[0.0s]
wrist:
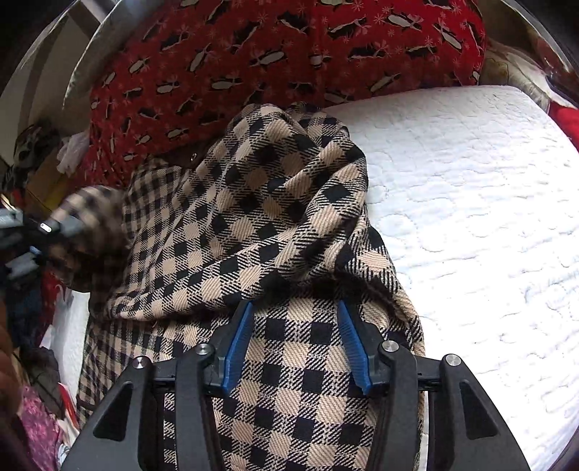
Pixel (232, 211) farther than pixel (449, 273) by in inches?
1.9
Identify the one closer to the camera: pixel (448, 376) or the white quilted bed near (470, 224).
pixel (448, 376)
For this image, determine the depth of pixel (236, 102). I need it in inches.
11.3
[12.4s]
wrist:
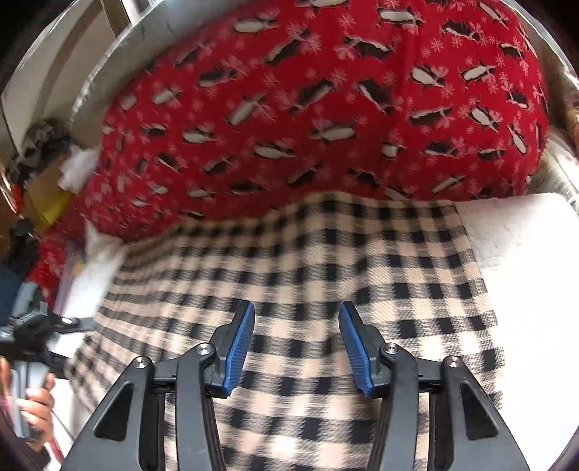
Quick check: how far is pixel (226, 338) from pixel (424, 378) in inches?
3.4
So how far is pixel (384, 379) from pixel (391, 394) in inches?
0.4
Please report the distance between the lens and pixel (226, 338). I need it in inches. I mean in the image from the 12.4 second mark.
3.5
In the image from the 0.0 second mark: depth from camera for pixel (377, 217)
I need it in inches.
5.7
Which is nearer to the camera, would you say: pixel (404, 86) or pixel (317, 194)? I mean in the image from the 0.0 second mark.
pixel (317, 194)
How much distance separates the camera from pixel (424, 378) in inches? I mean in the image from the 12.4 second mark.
2.5
